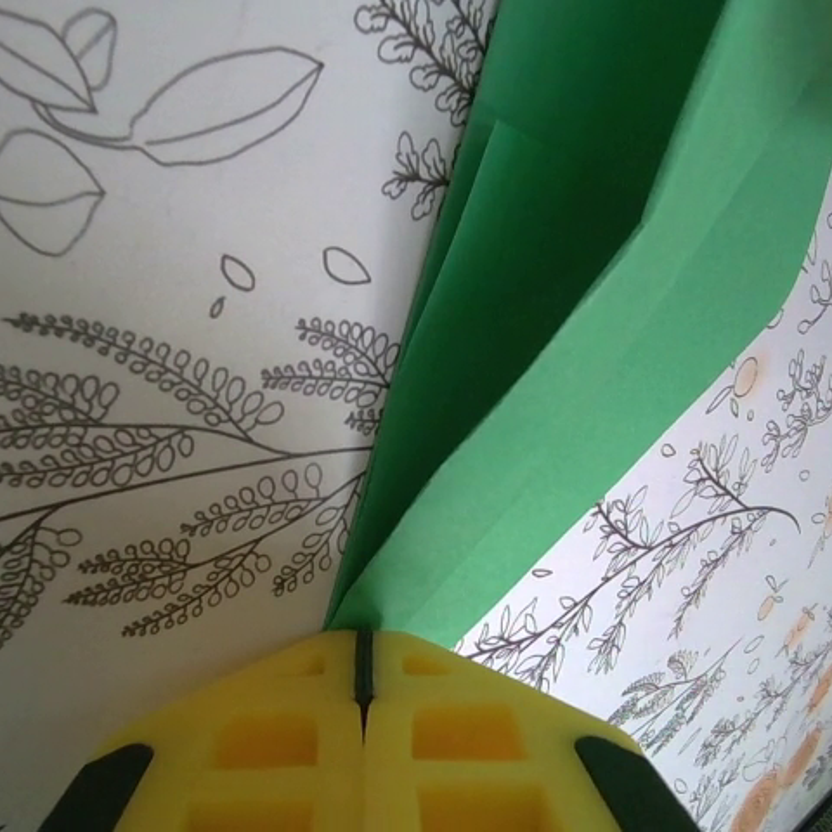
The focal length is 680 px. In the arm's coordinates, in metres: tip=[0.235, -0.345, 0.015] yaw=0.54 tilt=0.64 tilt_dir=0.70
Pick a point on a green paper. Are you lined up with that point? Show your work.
Green paper: pixel (623, 238)
Spot straight below the gripper: (352, 655)
Offset right in the image ≈ 0.037 m
Offset up in the image ≈ 0.055 m
Image right, in the arm's axes = (cos(yaw), sin(yaw)) = (cos(0.54), sin(0.54)) = (0.858, 0.514)
Image up, in the arm's axes = (-sin(yaw), cos(yaw)) = (-0.514, 0.858)
Move = offset right × image right + offset up × image up = 0.037 × (0.858, 0.514) + 0.055 × (-0.514, 0.858) = (0.003, 0.066) m
New position = tip + move = (0.235, -0.345) + (0.003, 0.066) = (0.238, -0.279) m
Distance to move = √(0.003² + 0.066²) = 0.066 m
Lined up (within 0.02 m)? 0.066 ≥ 0.02, so no
